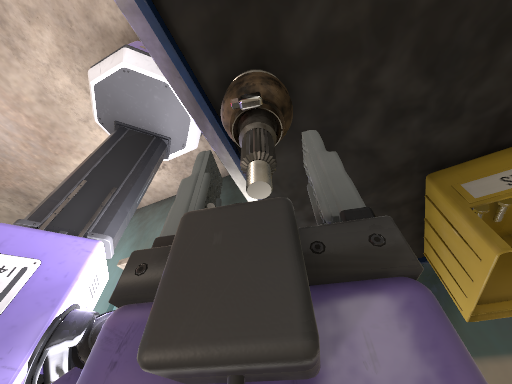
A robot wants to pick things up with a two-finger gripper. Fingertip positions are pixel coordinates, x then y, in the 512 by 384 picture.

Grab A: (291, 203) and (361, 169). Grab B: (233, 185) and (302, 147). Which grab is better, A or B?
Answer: B

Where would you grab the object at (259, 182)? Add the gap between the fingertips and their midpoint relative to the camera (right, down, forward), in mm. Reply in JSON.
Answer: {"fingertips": [[224, 152], [291, 149]], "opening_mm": 45, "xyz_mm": [1, -27, 143]}

